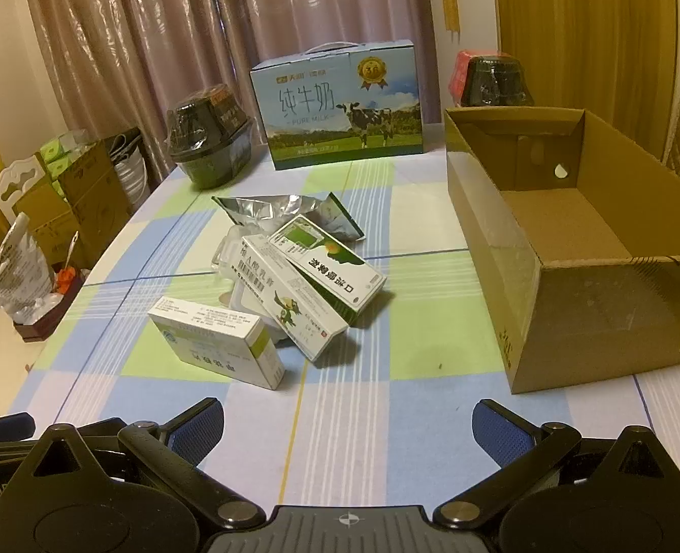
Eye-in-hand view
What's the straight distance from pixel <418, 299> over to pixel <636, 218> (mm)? 290mm
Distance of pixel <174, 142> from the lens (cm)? 61.5cm
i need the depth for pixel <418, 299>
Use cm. 38.5cm
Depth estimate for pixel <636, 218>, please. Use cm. 34.8cm
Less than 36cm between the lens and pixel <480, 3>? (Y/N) N
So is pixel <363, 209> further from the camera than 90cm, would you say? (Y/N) N
